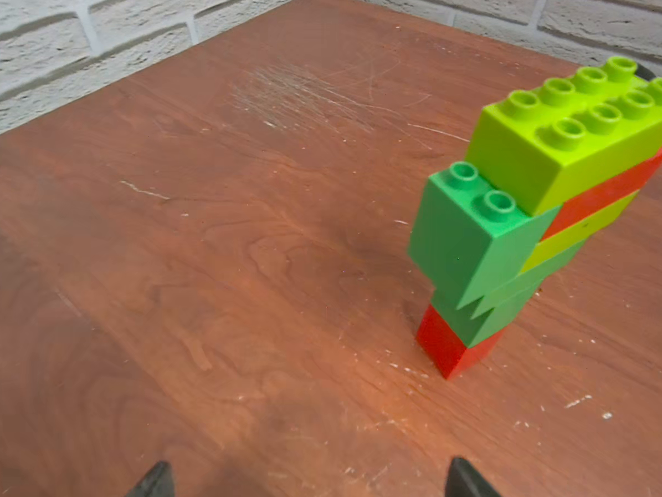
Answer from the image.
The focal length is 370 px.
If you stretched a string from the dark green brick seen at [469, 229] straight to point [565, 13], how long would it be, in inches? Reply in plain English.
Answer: Measured in 3D, the distance from the dark green brick seen at [469, 229] to point [565, 13] is 21.7 inches.
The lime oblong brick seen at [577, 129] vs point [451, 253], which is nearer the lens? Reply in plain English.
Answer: Between the lime oblong brick seen at [577, 129] and point [451, 253], the lens is nearest to the lime oblong brick seen at [577, 129].
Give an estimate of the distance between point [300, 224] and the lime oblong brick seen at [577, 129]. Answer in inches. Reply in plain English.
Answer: distance from point [300, 224] to the lime oblong brick seen at [577, 129] is roughly 8.3 inches
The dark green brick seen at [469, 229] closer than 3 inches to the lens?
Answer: Nope
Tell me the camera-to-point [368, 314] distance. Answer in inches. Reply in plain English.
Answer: The range from the camera to point [368, 314] is 9.9 inches.
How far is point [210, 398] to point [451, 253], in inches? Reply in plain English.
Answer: The direct distance between point [210, 398] and point [451, 253] works out to 6.2 inches.
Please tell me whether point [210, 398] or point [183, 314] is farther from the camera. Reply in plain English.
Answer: Between point [210, 398] and point [183, 314], the object deeper in the scene is point [183, 314].
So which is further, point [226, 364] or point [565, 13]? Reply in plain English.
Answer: For point [226, 364] versus point [565, 13], the deeper object is point [565, 13].
